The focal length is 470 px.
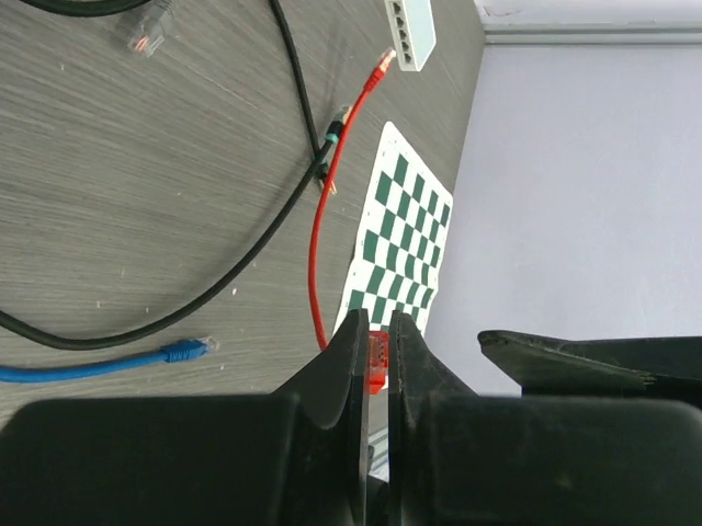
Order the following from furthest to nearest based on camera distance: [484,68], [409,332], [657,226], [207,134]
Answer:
[484,68] → [657,226] → [207,134] → [409,332]

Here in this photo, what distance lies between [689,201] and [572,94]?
0.263 m

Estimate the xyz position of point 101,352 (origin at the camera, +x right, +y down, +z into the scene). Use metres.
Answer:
(-0.148, 0.053, 0.292)

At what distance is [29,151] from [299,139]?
0.728 ft

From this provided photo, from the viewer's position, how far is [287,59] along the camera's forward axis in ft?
1.281

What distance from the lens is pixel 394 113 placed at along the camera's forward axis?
1.906ft

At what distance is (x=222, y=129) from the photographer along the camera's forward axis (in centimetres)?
34.4

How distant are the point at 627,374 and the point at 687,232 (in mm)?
666

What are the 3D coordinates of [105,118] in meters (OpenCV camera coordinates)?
(-0.134, -0.079, 0.268)

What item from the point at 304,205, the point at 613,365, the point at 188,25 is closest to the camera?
the point at 613,365

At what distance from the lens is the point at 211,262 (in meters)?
0.357

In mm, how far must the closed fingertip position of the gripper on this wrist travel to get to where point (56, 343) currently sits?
202

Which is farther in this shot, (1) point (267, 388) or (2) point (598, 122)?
(2) point (598, 122)

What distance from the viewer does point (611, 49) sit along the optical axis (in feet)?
2.561

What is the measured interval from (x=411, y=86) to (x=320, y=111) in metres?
0.215

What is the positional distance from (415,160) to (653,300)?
1.466 ft

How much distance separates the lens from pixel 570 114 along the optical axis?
79.9 centimetres

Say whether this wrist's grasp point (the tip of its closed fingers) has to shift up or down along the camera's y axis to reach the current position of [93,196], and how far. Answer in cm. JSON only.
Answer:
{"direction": "up", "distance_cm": 5.5}

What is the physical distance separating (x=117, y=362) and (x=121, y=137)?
134 mm

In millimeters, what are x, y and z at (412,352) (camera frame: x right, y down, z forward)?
(14, 20, 106)

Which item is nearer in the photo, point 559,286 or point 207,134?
point 207,134

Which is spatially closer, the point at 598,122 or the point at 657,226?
the point at 657,226

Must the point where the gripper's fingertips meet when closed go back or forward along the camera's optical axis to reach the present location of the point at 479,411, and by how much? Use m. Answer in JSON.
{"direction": "back", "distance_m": 0.115}

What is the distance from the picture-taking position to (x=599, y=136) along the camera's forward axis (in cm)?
77.7

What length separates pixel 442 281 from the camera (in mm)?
869

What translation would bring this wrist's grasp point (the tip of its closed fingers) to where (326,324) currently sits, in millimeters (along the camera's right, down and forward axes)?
(-33, 49, 375)

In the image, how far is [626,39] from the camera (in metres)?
0.764
